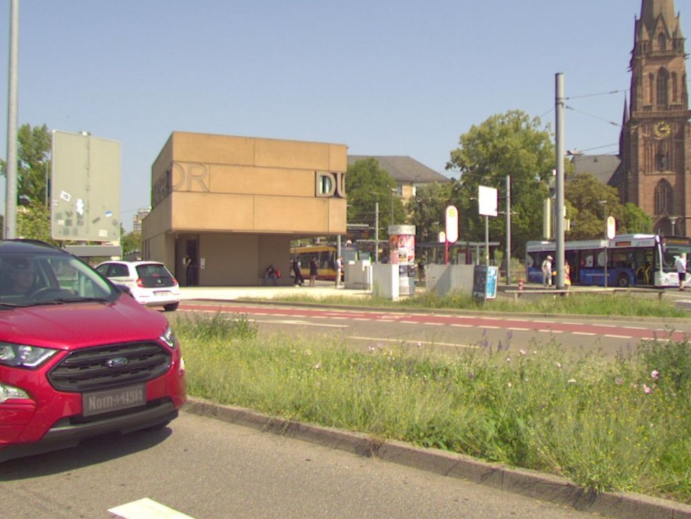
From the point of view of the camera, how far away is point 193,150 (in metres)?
33.8

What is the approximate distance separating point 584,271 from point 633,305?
2410cm

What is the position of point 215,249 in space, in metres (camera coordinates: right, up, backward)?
(-7.14, 0.58, -37.58)

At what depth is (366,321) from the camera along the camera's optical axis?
1700 centimetres

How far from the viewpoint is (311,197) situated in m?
35.8

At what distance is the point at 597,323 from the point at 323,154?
22576mm

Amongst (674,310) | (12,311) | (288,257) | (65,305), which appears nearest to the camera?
(12,311)

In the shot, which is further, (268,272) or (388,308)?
(268,272)

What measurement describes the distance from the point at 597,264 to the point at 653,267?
12.0 feet

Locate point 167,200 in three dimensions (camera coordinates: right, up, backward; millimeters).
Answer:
(-9116, 2929, -35006)

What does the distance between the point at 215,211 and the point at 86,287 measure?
28.2m

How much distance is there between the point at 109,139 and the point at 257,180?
23791 millimetres

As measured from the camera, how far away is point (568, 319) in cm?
1705

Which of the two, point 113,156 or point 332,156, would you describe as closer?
point 113,156

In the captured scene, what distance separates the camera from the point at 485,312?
58.7 ft

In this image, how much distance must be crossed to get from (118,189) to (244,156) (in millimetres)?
23784

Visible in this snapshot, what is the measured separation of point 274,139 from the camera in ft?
116

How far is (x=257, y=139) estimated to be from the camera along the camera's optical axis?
3470 centimetres

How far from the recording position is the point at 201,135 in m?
33.9

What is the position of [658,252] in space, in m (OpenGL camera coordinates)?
(16.22, 0.33, -34.95)

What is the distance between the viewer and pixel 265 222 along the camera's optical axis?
35.0 metres

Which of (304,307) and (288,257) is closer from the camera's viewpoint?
(304,307)

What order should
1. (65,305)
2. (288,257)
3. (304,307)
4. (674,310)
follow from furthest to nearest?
(288,257)
(304,307)
(674,310)
(65,305)
